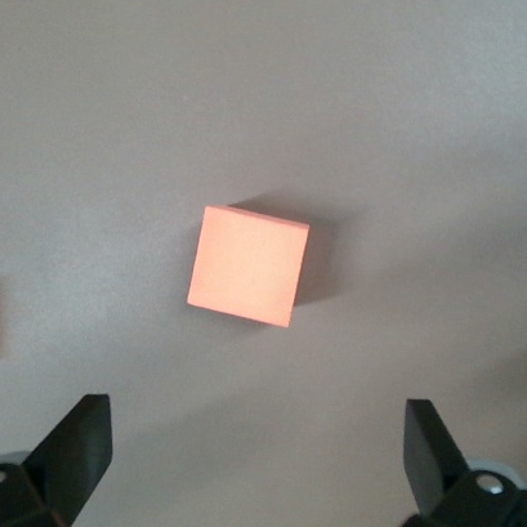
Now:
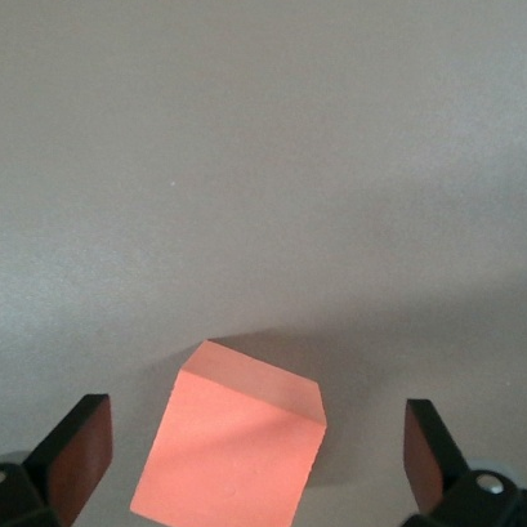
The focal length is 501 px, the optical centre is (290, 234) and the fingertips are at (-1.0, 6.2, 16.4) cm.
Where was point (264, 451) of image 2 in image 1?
[269, 253]
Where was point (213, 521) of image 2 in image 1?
[240, 303]
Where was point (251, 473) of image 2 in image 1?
[263, 268]
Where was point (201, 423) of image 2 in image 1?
[225, 239]
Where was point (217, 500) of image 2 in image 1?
[242, 289]
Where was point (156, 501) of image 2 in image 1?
[202, 295]
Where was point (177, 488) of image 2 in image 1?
[214, 285]
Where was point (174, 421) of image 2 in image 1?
[207, 241]
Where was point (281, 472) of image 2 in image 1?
[282, 265]
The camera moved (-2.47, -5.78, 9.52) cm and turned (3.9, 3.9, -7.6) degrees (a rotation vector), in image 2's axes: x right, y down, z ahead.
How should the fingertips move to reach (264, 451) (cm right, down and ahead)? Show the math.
In image 1: (269, 253)
Lens distortion: small
Corrected for the turn = (269, 253) rotated by (-3.9, -3.9, 7.6) degrees = (230, 282)
Parallax in y = 282 - 451 = -169 px
Pixels from centre = 282 - 234 = 48 px
Depth = (focal length * move down - pixels from centre * move ahead) / parallax = (501 * (-5.78) - 48 * 9.52) / (-169) = (-2895.78 - 456.96) / (-169) = -3352.74 / (-169) = 19.8 cm
Right of the camera = (x - centre x) * depth / focal length = (264 - 290) * 19.8 / 501 = -1.0 cm
Down from the camera = (y - centre y) * depth / focal length = (451 - 234) * 19.8 / 501 = 8.6 cm
Offset = (right, down, depth) - fingertips = (-1.0, 8.6, 19.8) - (-1.0, 6.2, 16.4) = (0.0, 2.4, 3.4) cm
Would the fingertips close on that exact spot? no
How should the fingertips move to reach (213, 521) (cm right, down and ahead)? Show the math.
In image 1: (240, 303)
Lens distortion: small
Corrected for the turn = (240, 303) rotated by (-3.9, -3.9, 7.6) degrees = (193, 329)
Parallax in y = 329 - 521 = -192 px
Pixels from centre = 329 - 234 = 95 px
Depth = (focal length * move down - pixels from centre * move ahead) / parallax = (501 * (-5.78) - 95 * 9.52) / (-192) = (-2895.78 - 904.4) / (-192) = -3800.18 / (-192) = 19.8 cm
Right of the camera = (x - centre x) * depth / focal length = (213 - 290) * 19.8 / 501 = -3.0 cm
Down from the camera = (y - centre y) * depth / focal length = (521 - 234) * 19.8 / 501 = 11.3 cm
Offset = (right, down, depth) - fingertips = (-3.0, 11.3, 19.8) - (-1.0, 6.2, 16.4) = (-2.0, 5.1, 3.4) cm
Would the fingertips close on that exact spot? no
